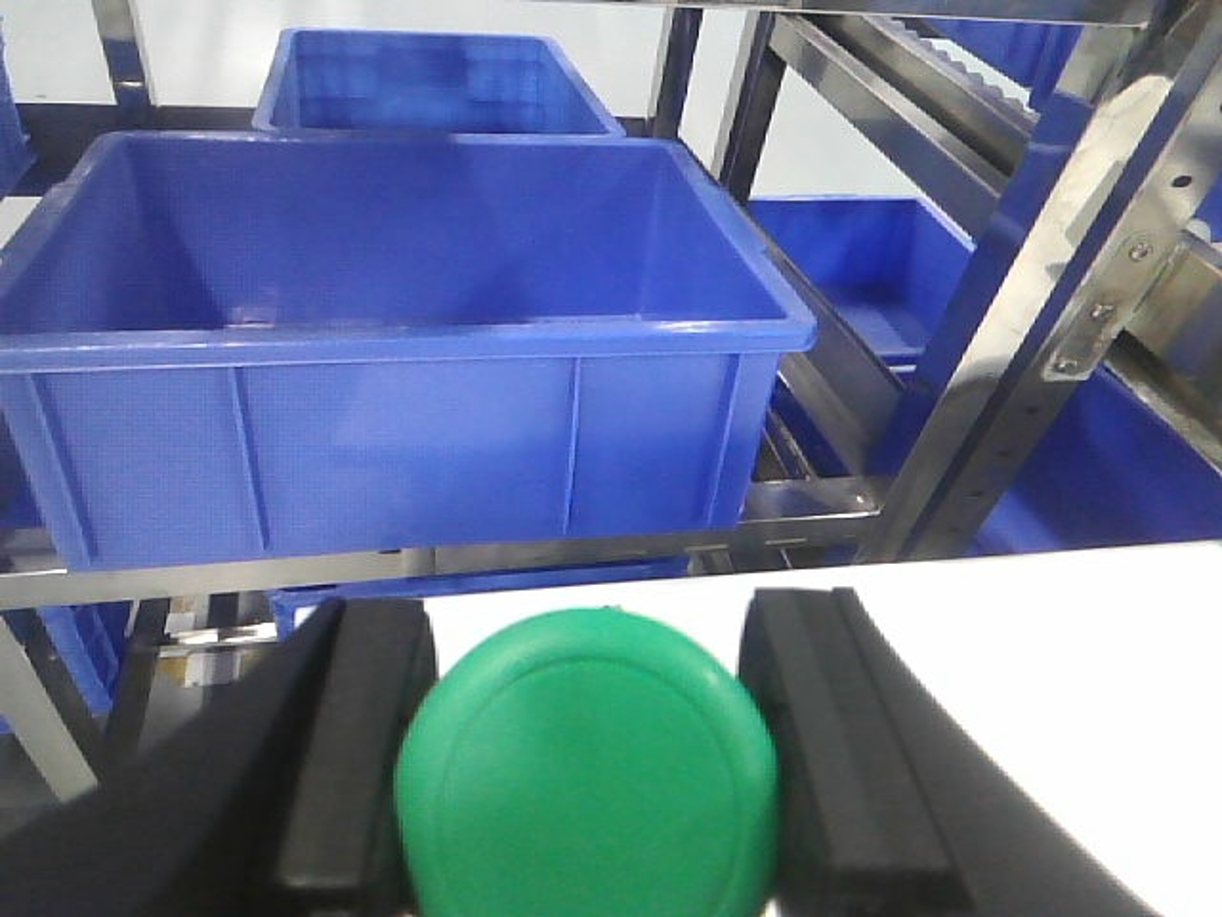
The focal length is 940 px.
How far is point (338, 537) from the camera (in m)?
0.604
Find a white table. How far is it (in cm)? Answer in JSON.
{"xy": [1070, 631], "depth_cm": 58.5}
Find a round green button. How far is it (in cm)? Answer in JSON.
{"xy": [587, 774], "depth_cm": 9.1}
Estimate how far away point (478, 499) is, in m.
0.605
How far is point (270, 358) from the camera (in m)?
0.504
